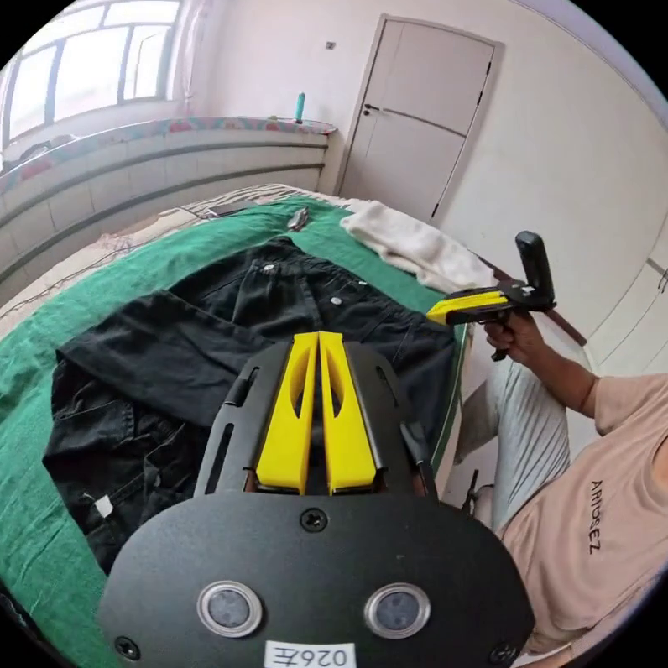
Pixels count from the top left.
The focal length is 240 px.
(1) At what distance from the camera does the spot at [376, 435] appear?
Solution: about 73 mm
(2) How far does the camera sit from the spot at [263, 446]?
Solution: about 68 mm
(3) I'd like the distance from the camera to the spot at [117, 341].
Solution: about 269 mm
(4) Estimate how far from the lens the spot at [307, 273] is.
Solution: about 479 mm
